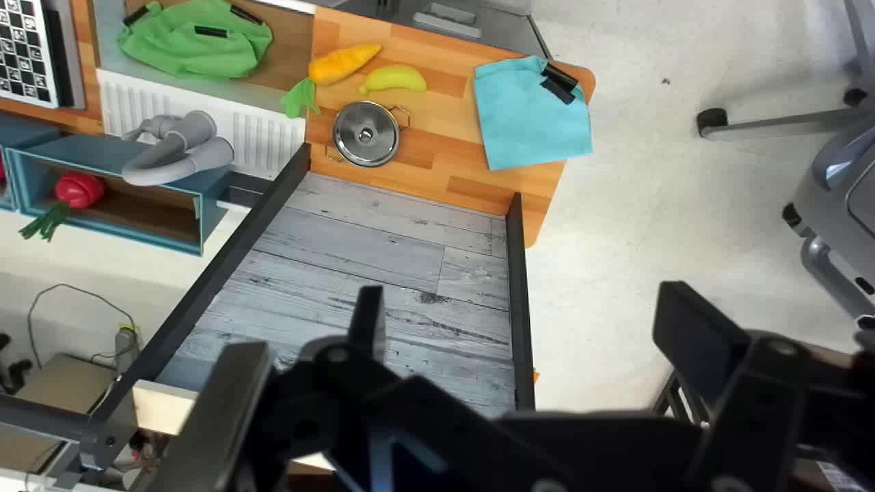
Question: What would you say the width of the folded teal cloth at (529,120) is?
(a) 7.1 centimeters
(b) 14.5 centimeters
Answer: b

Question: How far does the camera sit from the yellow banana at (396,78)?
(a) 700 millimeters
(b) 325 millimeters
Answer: a

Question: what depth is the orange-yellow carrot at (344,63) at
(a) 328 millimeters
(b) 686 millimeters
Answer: b

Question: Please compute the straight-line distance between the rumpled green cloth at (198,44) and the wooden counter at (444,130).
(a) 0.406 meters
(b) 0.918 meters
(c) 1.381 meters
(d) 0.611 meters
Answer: a

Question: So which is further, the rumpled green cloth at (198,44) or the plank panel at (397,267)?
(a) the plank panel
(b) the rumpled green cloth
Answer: b

